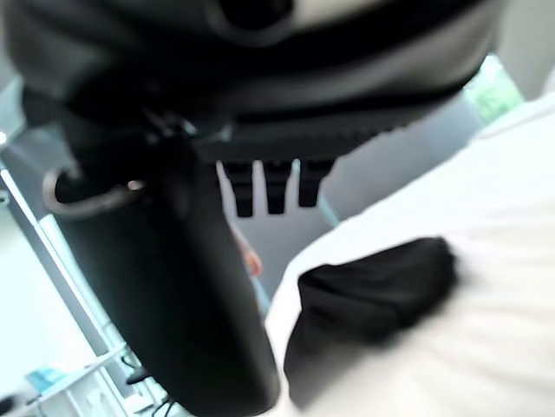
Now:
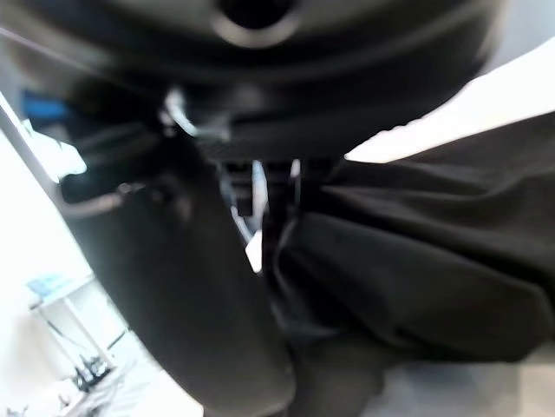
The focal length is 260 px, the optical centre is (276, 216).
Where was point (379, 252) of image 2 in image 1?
[355, 301]
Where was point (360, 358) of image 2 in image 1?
[354, 338]
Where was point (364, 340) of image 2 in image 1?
[354, 332]
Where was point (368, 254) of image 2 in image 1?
[351, 303]
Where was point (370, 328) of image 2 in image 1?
[355, 327]
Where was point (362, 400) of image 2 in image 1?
[356, 351]
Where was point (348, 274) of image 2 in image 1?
[346, 310]
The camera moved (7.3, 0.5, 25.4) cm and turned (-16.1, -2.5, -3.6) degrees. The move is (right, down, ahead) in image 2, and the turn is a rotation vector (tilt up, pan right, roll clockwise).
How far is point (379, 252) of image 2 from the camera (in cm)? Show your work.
Same point in image 1: (355, 301)
Lens distortion: small
Without the rotation = (355, 301) rotated by (16.1, 2.5, 3.6) degrees = (360, 231)
Shift in y = 231 - 252 = -21 px
Pixels from centre = 231 - 216 = 15 px
Depth = (focal length · move down - pixels from centre · move ahead) / shift = (260 · 0.5 - 15 · 25.4) / (-21) = (130 - 381) / (-21) = -251 / (-21) = 12.0 cm
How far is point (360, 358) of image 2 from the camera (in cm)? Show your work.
Same point in image 1: (354, 338)
Lens distortion: small
Without the rotation = (354, 338) rotated by (16.1, 2.5, 3.6) degrees = (354, 263)
Shift in y = 263 - 358 = -95 px
Pixels from centre = 263 - 216 = 47 px
Depth = (focal length · move down - pixels from centre · move ahead) / shift = (260 · 0.5 - 47 · 25.4) / (-95) = (130 - 1193.8) / (-95) = -1063.8 / (-95) = 11.2 cm
